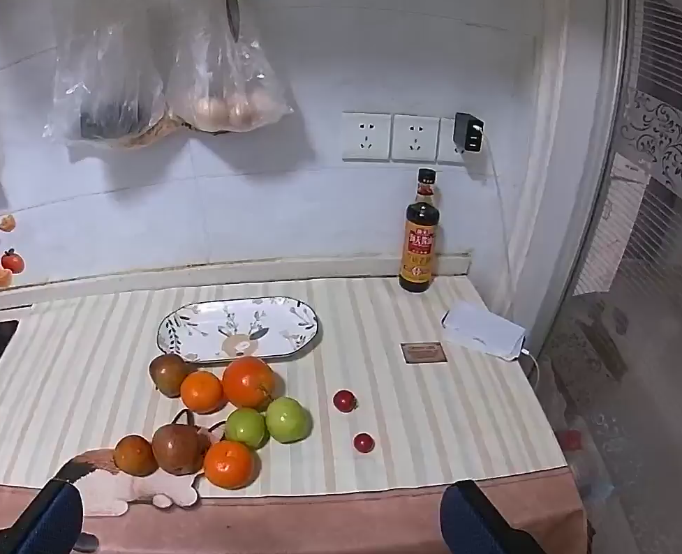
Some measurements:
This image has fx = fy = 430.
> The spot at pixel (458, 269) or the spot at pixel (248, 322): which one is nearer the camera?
The spot at pixel (248, 322)
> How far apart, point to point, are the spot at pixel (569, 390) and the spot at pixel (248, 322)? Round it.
65 cm
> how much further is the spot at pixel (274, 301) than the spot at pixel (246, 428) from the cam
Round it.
27 cm
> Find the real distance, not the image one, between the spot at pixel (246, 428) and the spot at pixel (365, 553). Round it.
23 cm
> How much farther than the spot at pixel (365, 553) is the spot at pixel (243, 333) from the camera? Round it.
30 cm
